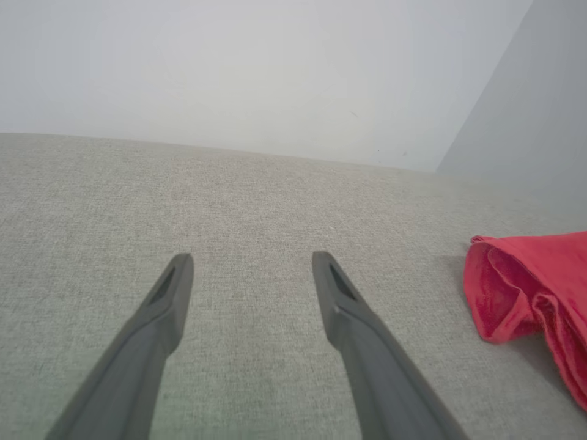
What's the camera's distance to the spot at (507, 67)? roughly 60.9 centimeters
So how far away from us is the spot at (508, 348) in this picture? roughly 21.6 centimeters
Does the spot at (222, 178) or the spot at (216, 411) sit farther from the camera? the spot at (222, 178)
I want to know how far the spot at (378, 233) is from the camera. roughly 27.9 centimeters
Who's closer to the camera, the spot at (174, 333) or the spot at (306, 162)? the spot at (174, 333)
For the log: distance between the spot at (508, 348) and the spot at (222, 178)? roughly 26.8 centimeters
How far is the spot at (306, 162) away from the spot at (174, 333)? roughly 34.3 centimeters
